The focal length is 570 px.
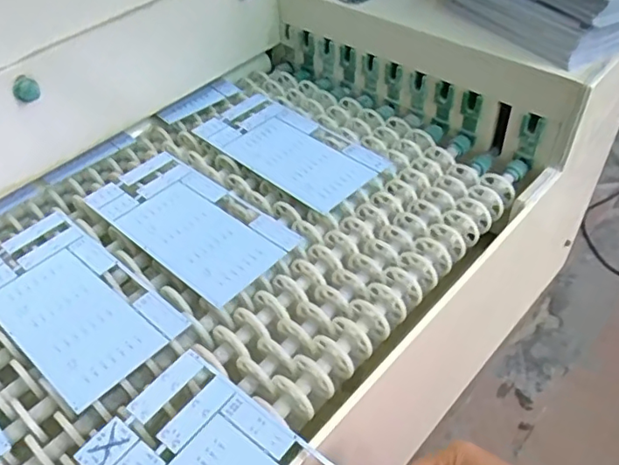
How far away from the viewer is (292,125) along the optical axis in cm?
67.1

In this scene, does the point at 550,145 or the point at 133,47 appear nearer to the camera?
the point at 550,145

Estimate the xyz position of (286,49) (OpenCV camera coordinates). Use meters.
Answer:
(-0.033, -0.259, 0.800)

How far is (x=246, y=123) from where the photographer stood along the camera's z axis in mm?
675

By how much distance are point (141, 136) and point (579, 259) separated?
55.06 inches

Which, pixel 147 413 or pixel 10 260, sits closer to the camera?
pixel 147 413

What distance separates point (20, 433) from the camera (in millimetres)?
421

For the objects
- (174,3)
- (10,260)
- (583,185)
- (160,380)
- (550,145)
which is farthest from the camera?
(583,185)

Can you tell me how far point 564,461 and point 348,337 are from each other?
1043mm

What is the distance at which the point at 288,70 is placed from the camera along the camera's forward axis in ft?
2.532

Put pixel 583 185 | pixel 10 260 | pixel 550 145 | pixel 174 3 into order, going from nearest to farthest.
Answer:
pixel 10 260 → pixel 550 145 → pixel 174 3 → pixel 583 185

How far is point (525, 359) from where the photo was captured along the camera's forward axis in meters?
1.472

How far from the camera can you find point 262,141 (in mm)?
647

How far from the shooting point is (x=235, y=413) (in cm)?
40.5

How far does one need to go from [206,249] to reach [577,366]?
124.5 cm

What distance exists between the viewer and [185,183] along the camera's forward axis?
598 mm

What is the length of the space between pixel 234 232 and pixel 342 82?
0.315m

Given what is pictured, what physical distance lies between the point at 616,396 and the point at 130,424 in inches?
52.58

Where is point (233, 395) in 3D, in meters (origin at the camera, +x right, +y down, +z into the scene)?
(-0.056, 0.120, 0.415)

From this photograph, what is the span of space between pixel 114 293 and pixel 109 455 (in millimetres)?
152

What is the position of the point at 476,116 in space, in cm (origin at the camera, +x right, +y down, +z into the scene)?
(18.8, -13.1, 63.9)

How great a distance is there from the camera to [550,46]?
0.557 metres

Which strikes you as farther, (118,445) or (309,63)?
(309,63)
